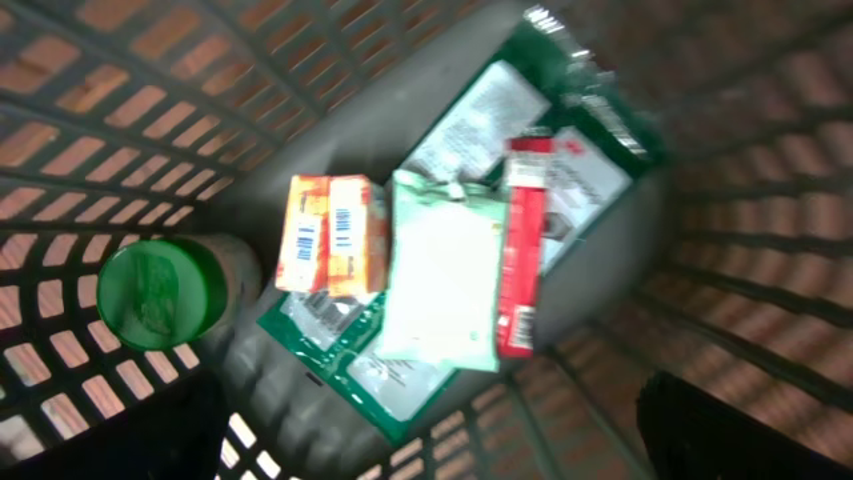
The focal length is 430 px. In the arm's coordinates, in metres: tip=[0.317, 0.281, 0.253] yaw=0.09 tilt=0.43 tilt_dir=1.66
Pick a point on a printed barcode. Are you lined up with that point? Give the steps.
Printed barcode: at (523, 332)
Where the gripper would land: (427, 282)
Gap right in the image ≈ 0.068 m
Gap up in the image ≈ -0.036 m
Image right, in the arm's axes = (cos(yaw), sin(yaw)) = (cos(0.09), sin(0.09)) = (0.996, 0.090)
Image up, in the arm's axes = (-sin(yaw), cos(yaw)) = (-0.090, 0.996)
Move = gap right × image right + gap up × image up = 0.068 × (0.996, 0.090) + (-0.036) × (-0.090, 0.996) = (0.071, -0.030) m
New position = tip + move = (0.317, 0.281) + (0.071, -0.030) = (0.388, 0.251) m
Distance to move = √(0.071² + (-0.030)²) = 0.077 m
Lined up (within 0.02 m)? 0.077 ≥ 0.02, so no
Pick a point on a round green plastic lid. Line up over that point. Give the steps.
Round green plastic lid: at (161, 279)
Where the gripper would land: (427, 282)
Gap right in the image ≈ -0.153 m
Gap up in the image ≈ 0.006 m
Image right, in the arm's axes = (cos(yaw), sin(yaw)) = (cos(0.09), sin(0.09)) = (0.996, 0.090)
Image up, in the arm's axes = (-sin(yaw), cos(yaw)) = (-0.090, 0.996)
Move = gap right × image right + gap up × image up = -0.153 × (0.996, 0.090) + 0.006 × (-0.090, 0.996) = (-0.153, -0.008) m
New position = tip + move = (0.317, 0.281) + (-0.153, -0.008) = (0.164, 0.273) m
Distance to move = √((-0.153)² + (-0.008)²) = 0.153 m
Lined up before moving (within 0.02 m)? 0.153 ≥ 0.02, so no
